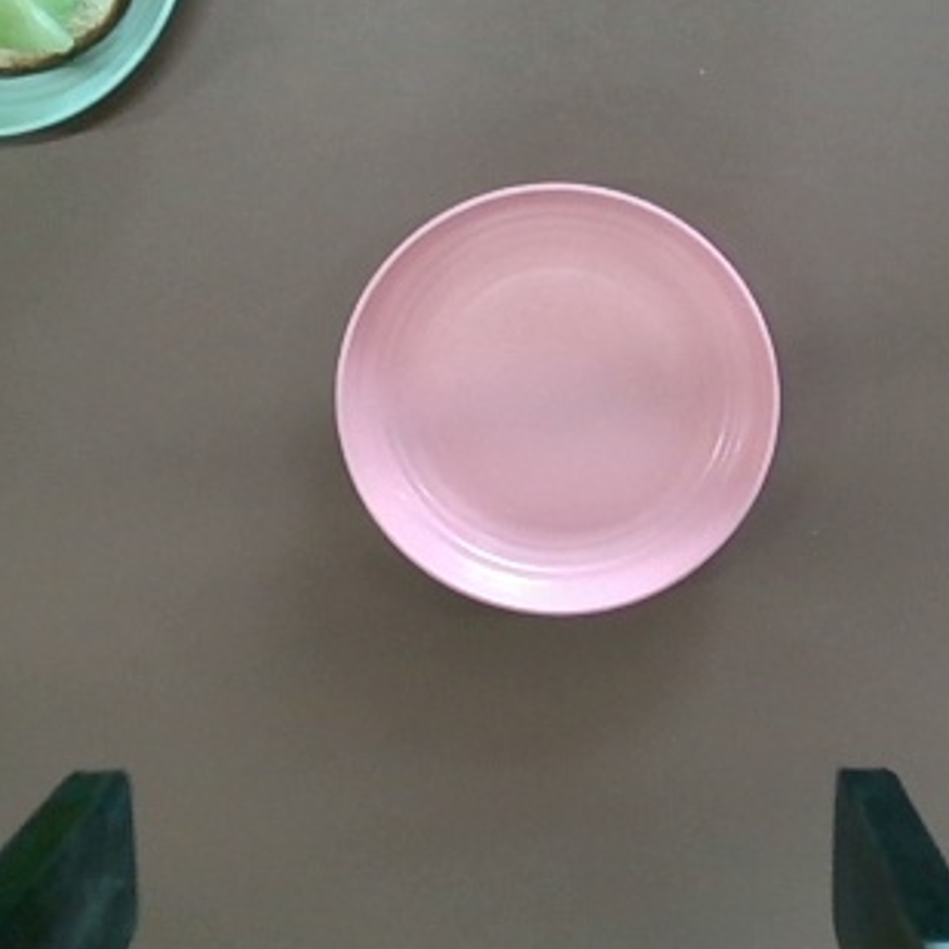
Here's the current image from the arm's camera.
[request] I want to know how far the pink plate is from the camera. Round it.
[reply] approx. 55cm
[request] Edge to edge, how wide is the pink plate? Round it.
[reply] approx. 20cm
